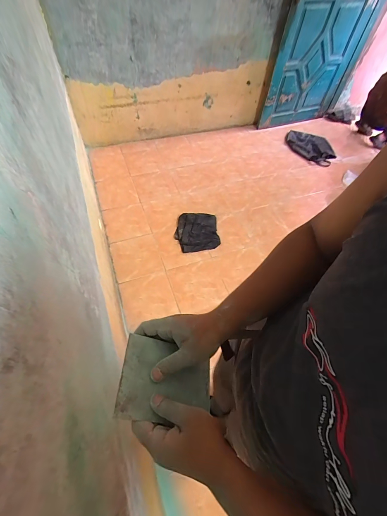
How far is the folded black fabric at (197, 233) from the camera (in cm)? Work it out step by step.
Endpoints: (173, 236), (219, 236)
Physical span ≈ 30.2 cm
Span in the image = 219 − 173 = 46 px
Focal length ≈ 260 px
Distance from the camera = focal length × physical span ÷ span in the image = 260 × 30.2 ÷ 46 = 170.7 cm
